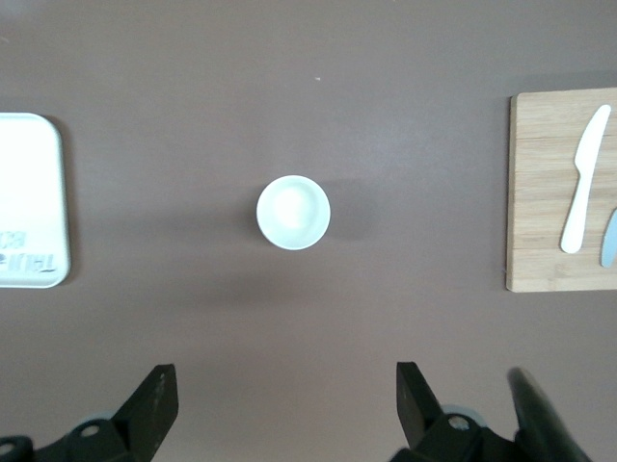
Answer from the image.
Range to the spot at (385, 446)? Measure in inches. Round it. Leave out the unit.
20
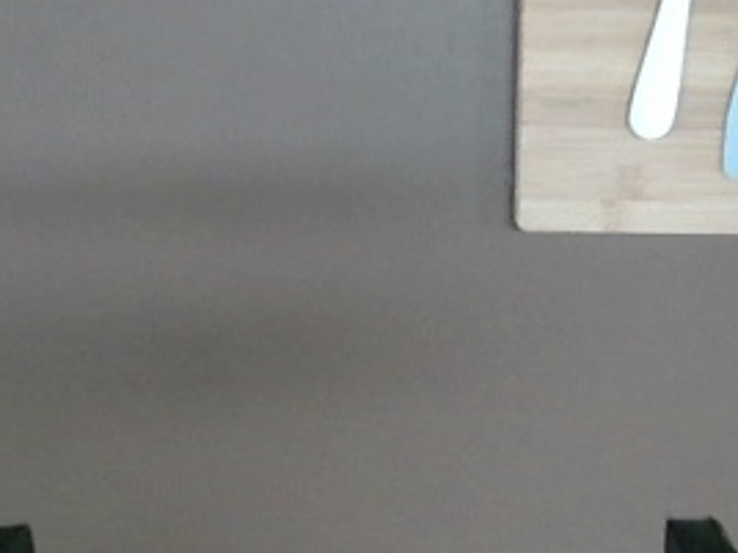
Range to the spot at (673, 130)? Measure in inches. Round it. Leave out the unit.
21
